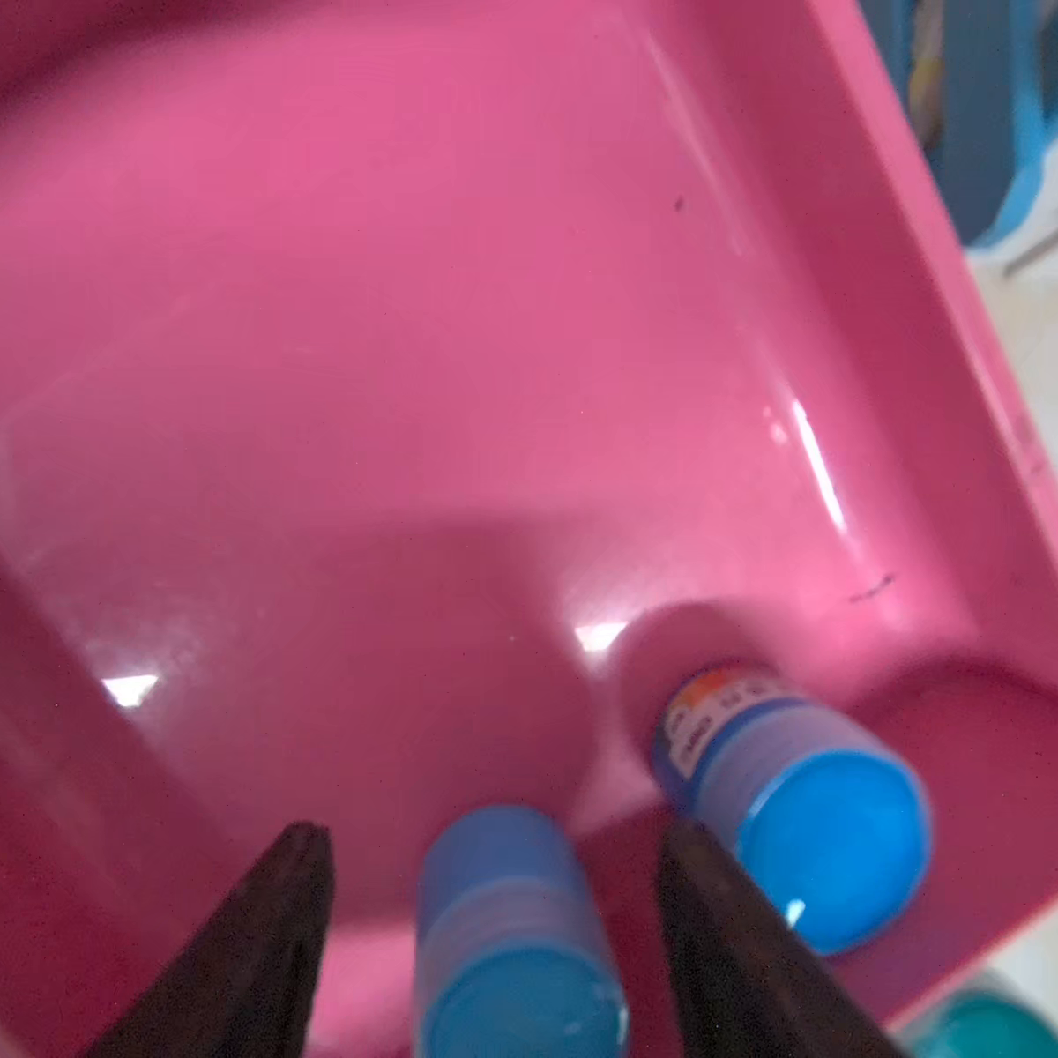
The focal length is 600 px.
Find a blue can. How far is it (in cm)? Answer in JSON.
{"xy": [517, 982], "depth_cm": 8.7}
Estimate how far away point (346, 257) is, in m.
0.104
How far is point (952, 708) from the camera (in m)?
0.118
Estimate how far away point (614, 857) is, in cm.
12.2
